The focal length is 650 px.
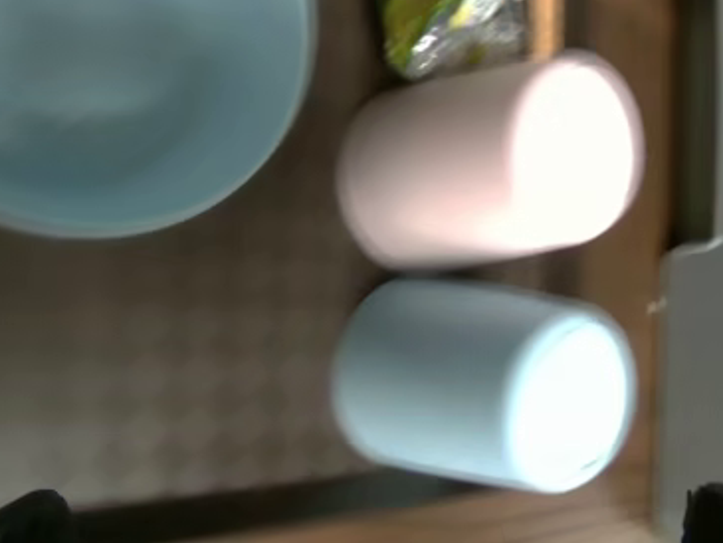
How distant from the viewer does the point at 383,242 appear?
24.2 cm

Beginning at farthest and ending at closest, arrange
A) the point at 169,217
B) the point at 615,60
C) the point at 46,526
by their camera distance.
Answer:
the point at 615,60, the point at 169,217, the point at 46,526

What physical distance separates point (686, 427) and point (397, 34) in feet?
0.882

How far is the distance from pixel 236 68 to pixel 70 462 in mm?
129

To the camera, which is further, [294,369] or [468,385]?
[294,369]

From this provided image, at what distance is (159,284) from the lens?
0.684 feet

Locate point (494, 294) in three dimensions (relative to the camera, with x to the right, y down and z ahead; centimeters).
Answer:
(4.6, 0.8, 22.0)

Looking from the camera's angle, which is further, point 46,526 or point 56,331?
point 56,331

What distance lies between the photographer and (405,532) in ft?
0.858

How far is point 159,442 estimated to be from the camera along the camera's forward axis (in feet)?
0.682

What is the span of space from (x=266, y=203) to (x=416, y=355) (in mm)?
75

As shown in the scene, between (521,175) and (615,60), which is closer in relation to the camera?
(521,175)

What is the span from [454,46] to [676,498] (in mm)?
282

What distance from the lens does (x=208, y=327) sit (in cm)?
21.7

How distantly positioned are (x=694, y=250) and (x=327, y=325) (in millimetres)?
228

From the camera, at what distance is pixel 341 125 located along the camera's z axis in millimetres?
246

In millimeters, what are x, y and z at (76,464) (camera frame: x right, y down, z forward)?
(-86, 59, 195)

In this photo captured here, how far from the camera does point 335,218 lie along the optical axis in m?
0.244

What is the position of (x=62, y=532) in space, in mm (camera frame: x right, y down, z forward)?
(-44, 38, 93)

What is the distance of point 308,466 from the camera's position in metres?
0.237

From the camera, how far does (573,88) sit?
0.192 meters

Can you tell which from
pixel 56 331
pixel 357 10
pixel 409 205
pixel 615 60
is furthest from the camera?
pixel 615 60
